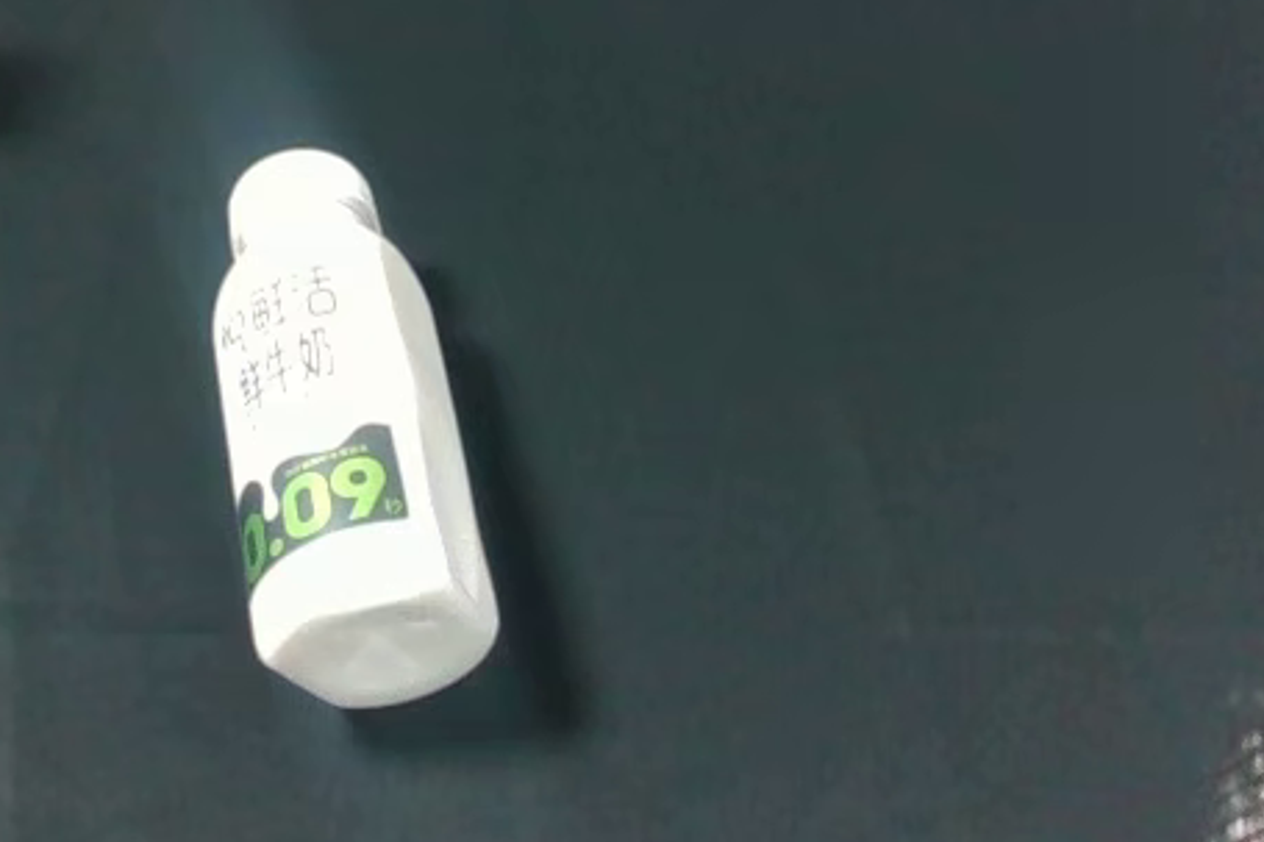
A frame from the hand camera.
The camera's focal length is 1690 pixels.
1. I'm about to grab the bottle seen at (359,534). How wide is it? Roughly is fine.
Maybe 2 inches.
